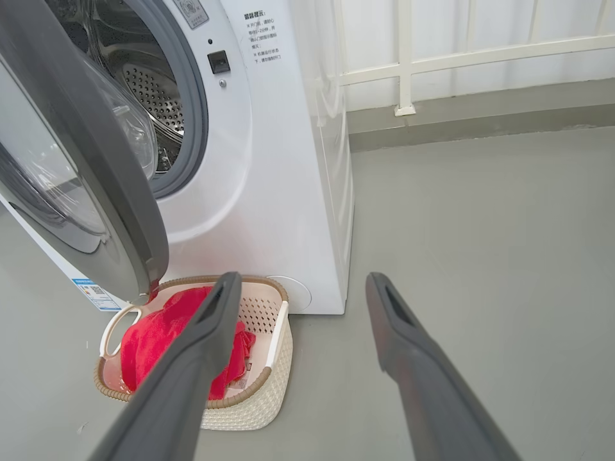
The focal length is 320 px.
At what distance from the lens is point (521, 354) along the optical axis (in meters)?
0.514

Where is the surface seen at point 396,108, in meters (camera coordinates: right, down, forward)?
(0.357, -0.497, 1.332)

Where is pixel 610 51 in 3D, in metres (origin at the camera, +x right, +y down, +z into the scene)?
(1.103, -0.653, 1.182)

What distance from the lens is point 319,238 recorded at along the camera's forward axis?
507mm

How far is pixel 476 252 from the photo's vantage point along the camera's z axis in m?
0.725

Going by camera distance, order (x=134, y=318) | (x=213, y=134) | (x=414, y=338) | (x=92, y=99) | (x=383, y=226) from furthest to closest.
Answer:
(x=383, y=226)
(x=134, y=318)
(x=213, y=134)
(x=92, y=99)
(x=414, y=338)

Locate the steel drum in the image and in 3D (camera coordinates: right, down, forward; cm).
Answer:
(152,90), at (-39.5, -35.6, 80.4)

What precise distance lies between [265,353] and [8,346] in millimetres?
748

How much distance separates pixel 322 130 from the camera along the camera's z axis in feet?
1.497

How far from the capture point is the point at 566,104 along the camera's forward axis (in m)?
1.101

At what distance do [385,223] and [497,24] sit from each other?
894mm

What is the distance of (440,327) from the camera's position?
1.913 ft

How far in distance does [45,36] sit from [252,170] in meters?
0.270

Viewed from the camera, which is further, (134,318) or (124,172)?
(134,318)

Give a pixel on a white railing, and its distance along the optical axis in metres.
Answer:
(463, 60), 1.212 metres

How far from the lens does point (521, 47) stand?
1.160m

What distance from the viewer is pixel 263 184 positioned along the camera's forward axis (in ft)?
1.502

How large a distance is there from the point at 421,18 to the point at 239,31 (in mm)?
1129

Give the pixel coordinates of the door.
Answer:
(75, 161)

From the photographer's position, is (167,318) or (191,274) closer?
(167,318)
